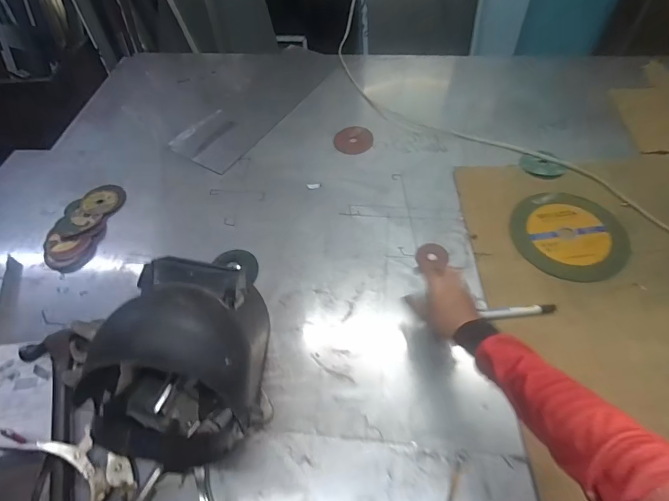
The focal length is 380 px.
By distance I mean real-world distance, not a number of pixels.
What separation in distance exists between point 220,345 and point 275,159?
0.564m

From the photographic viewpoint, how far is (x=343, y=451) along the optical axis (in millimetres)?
560

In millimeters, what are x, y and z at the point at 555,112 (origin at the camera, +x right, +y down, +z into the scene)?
(553, -345, 953)

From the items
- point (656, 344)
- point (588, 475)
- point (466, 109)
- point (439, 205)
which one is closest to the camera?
point (588, 475)

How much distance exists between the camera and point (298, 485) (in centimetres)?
53.9

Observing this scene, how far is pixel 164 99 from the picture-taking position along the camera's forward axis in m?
1.051

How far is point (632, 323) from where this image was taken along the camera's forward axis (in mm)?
633

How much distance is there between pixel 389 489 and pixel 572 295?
439mm

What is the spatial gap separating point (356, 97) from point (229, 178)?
0.405 meters

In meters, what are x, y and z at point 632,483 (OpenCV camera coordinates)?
(0.235, 0.184, 0.301)

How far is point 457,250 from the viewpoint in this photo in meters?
0.742

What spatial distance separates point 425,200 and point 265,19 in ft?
3.864

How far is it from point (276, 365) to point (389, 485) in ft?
0.801

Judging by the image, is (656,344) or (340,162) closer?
(656,344)

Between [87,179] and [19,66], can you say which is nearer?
[87,179]

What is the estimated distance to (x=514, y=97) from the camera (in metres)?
1.014

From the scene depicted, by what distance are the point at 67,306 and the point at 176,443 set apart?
36.6 centimetres

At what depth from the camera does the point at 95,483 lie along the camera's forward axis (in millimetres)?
536

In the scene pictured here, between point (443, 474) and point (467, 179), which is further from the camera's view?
point (467, 179)

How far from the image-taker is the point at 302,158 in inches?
35.63

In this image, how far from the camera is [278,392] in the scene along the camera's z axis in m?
0.613

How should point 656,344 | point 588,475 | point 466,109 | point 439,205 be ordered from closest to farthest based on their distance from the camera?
point 588,475
point 656,344
point 439,205
point 466,109

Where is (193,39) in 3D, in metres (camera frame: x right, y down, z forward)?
(-0.543, -0.812, 1.465)
